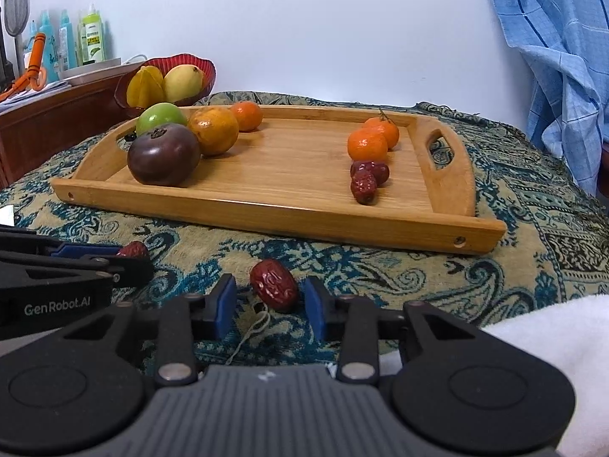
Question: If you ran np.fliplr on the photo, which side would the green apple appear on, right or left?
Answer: right

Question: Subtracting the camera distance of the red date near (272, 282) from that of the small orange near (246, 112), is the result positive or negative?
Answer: positive

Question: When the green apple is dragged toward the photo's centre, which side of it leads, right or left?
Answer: right

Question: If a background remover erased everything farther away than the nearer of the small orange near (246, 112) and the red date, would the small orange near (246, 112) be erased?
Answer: yes

